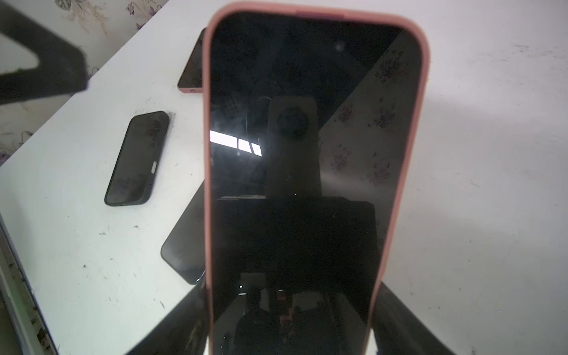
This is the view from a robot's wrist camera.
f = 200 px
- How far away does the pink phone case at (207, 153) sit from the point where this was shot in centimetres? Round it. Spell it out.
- Eight centimetres.
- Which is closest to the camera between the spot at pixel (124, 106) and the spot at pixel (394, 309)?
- The spot at pixel (394, 309).
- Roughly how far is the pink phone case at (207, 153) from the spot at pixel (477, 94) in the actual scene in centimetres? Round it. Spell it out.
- Thirty-two centimetres.
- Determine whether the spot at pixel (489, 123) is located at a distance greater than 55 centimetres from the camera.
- No.
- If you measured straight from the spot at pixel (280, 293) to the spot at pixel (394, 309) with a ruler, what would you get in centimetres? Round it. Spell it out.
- Five centimetres.
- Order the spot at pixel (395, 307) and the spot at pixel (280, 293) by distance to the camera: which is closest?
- The spot at pixel (395, 307).
